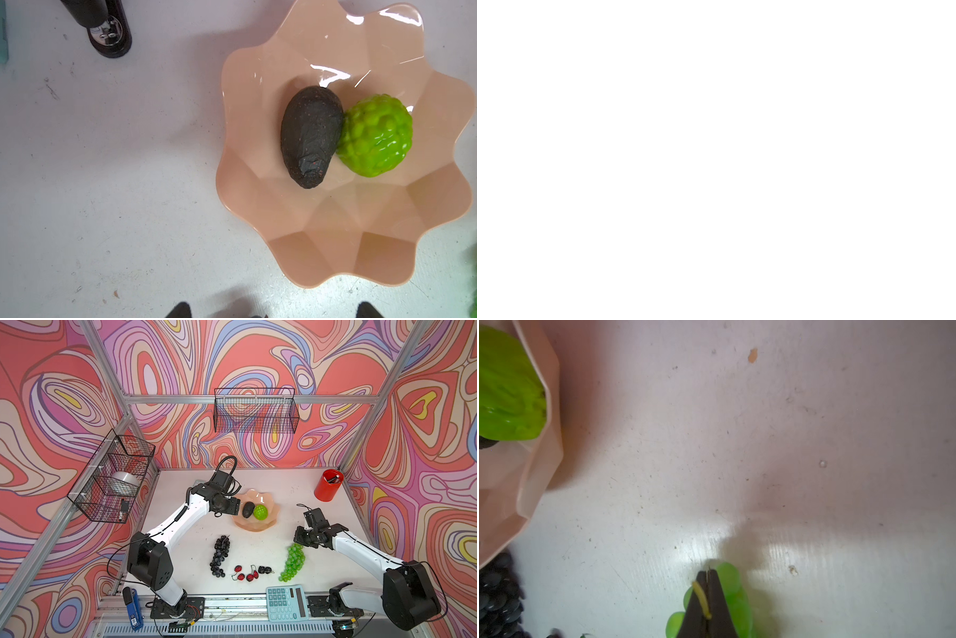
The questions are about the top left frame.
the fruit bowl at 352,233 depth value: 24.7 cm.
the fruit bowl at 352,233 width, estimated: 23.2 cm.
